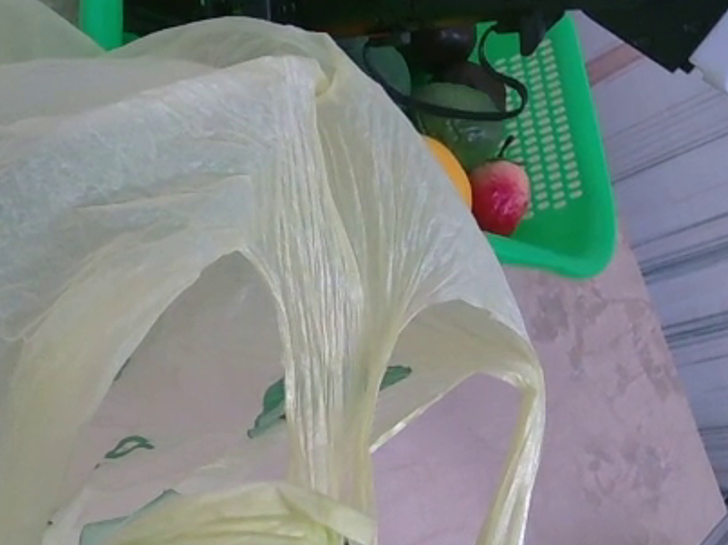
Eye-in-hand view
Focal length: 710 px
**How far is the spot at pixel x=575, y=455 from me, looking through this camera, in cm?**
approximately 56.2 cm

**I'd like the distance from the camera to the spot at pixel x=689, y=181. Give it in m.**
approximately 0.748 m

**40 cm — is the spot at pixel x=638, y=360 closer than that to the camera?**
no

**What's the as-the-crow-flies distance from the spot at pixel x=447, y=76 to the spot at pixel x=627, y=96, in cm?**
approximately 33.7 cm

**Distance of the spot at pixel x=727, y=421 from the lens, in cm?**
approximately 75.8 cm

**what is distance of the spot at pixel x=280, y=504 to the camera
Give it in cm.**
approximately 9.0 cm

